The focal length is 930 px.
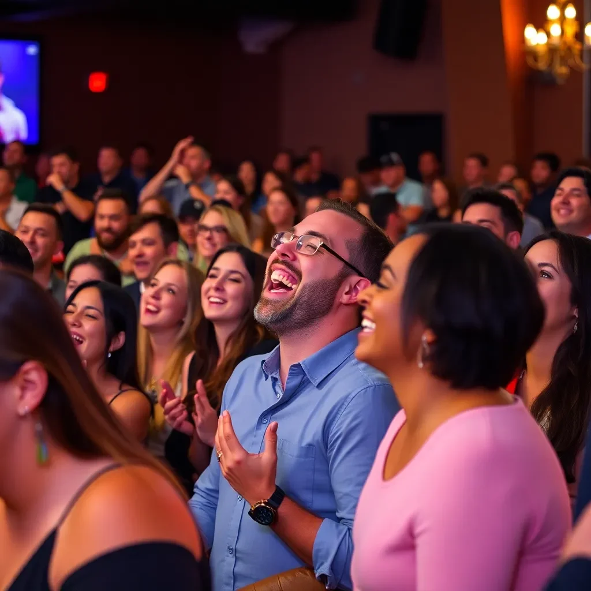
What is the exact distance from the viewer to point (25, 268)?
2770mm

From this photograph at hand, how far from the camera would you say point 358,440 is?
74.2 inches

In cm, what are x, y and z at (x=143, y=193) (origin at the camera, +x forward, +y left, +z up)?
(743, 121, 81)

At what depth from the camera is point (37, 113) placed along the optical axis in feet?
35.6

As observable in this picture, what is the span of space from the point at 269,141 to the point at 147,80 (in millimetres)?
1806

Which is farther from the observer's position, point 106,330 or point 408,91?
point 408,91

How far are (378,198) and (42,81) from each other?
6228 mm

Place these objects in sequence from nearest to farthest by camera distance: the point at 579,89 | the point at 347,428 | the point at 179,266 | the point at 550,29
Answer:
the point at 347,428, the point at 179,266, the point at 550,29, the point at 579,89

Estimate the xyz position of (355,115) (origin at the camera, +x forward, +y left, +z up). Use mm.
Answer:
(11602, -745, 2248)

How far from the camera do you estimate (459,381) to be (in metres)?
1.35

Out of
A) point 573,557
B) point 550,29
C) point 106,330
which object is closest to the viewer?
point 573,557

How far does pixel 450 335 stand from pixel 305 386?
79 cm

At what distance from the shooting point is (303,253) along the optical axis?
2.19m

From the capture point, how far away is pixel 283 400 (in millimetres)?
2064

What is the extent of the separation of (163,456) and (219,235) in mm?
1905

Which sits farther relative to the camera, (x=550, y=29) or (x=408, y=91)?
(x=408, y=91)

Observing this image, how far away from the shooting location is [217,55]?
12258 millimetres

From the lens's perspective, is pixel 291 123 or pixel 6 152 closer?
pixel 6 152

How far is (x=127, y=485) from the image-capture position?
3.79 ft

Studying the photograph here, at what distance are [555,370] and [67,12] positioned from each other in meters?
8.93

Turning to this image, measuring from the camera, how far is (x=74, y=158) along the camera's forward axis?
7547 mm

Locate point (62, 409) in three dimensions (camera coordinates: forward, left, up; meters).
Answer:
(1.20, 0.30, -0.15)

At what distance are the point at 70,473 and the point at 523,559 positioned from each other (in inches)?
25.2
